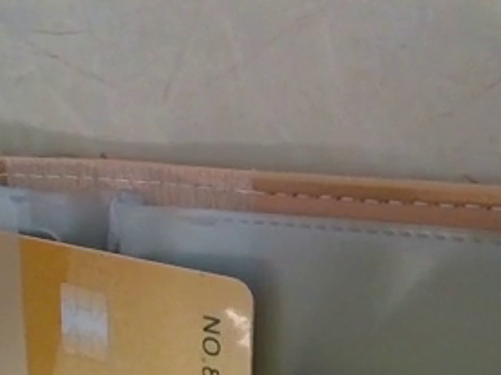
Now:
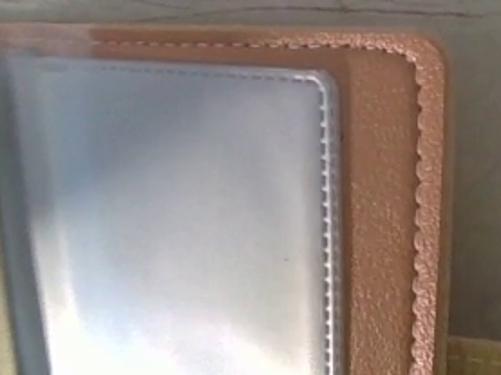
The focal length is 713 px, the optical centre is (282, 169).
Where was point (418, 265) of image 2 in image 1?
moved
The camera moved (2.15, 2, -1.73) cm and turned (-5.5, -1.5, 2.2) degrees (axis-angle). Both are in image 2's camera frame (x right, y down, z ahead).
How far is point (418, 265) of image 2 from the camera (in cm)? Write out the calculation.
In image 1: it moved, so can't triangulate
Depth ≈ 9.7 cm
